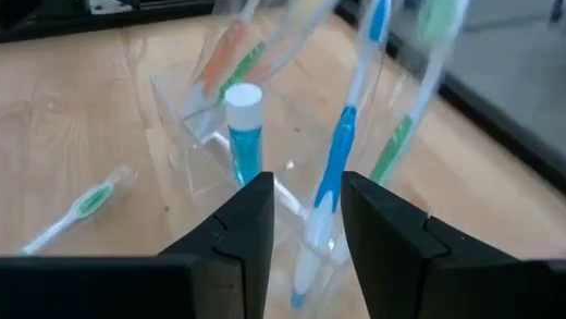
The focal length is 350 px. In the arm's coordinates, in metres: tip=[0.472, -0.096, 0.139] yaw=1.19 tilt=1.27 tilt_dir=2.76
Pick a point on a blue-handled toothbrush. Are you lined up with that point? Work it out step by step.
Blue-handled toothbrush: at (342, 162)
Spot straight below the gripper: below the image
Error right in the image ≈ 0.028 m
Error up in the image ≈ 0.065 m
Image right, in the arm's axes = (cos(yaw), sin(yaw)) = (cos(1.19), sin(1.19)) = (0.372, 0.928)
Image up, in the arm's axes = (-sin(yaw), cos(yaw)) = (-0.928, 0.372)
Move = error right * image right + error up * image up = 0.028 * (0.372, 0.928) + 0.065 * (-0.928, 0.372) = (-0.050, 0.050) m
Target = tip + move = (0.472, -0.096) + (-0.050, 0.050) = (0.422, -0.046) m
Distance to move = sqrt((-0.050)^2 + 0.050^2) = 0.071 m
Lined up (within 0.02 m)? 0.071 >= 0.02, so no
